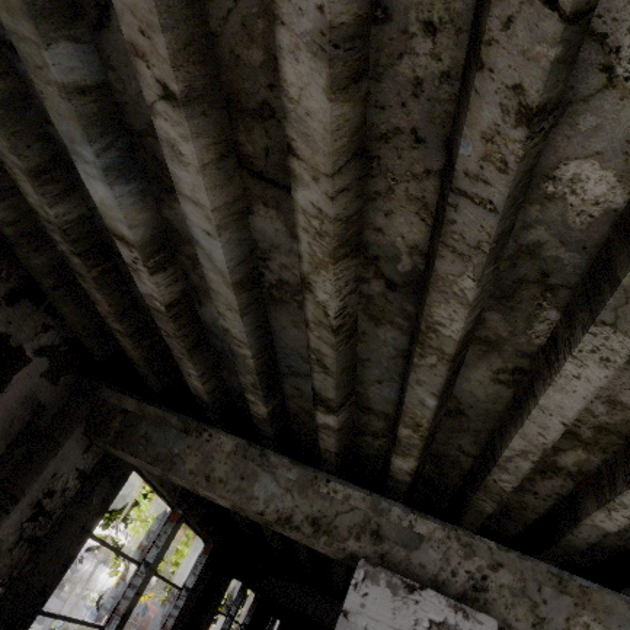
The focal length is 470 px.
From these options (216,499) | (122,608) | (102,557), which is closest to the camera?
(216,499)

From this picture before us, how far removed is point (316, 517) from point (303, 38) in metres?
2.78

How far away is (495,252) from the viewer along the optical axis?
1576 millimetres

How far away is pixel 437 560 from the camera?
287cm

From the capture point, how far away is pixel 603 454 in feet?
7.59

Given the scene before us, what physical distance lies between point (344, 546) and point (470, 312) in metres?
2.01

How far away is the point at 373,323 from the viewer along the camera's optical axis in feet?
7.45

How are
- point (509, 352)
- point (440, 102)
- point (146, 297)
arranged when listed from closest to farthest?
1. point (440, 102)
2. point (509, 352)
3. point (146, 297)

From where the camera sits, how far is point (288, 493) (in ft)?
10.4

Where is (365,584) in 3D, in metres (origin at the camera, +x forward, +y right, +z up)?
(2.75, 0.30, -1.63)

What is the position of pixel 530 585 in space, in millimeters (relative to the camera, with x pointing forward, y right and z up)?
(2747, 1272, -1611)

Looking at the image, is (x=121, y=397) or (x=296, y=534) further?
(x=121, y=397)

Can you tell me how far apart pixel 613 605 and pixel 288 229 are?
2.76 meters

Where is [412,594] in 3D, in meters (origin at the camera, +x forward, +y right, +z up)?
(2.71, 0.57, -1.66)

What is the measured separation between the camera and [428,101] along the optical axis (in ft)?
4.61

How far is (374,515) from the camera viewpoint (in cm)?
302

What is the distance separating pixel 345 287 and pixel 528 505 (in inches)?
82.7

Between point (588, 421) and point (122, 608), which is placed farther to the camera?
point (122, 608)

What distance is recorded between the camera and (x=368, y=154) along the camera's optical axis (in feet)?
5.28

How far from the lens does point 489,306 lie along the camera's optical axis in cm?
189

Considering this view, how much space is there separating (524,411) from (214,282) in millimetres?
1542

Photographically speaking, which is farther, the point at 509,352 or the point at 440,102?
the point at 509,352

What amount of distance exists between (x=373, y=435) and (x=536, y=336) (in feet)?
5.08
